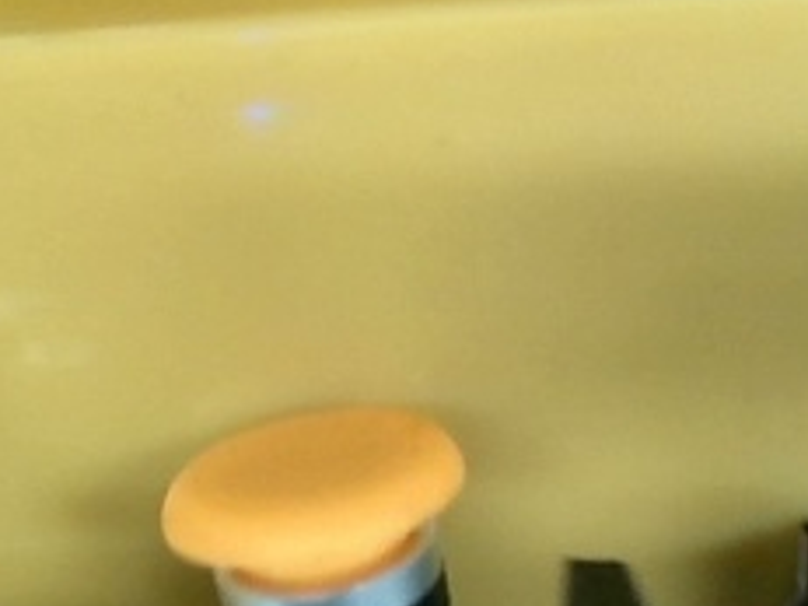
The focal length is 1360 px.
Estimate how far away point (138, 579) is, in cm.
19.3
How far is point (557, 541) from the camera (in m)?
0.195
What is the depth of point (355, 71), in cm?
19.0
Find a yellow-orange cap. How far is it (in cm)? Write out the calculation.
Pixel: (320, 516)
Endpoints: (161, 528), (461, 478)
Size in pixels = √((461 - 161)² + (528 - 478)²) = 304 px
True size ≈ 3.7 cm
Distance = focal length · true size / size in pixels = 1360 · 3.7 / 304 = 16.6 cm
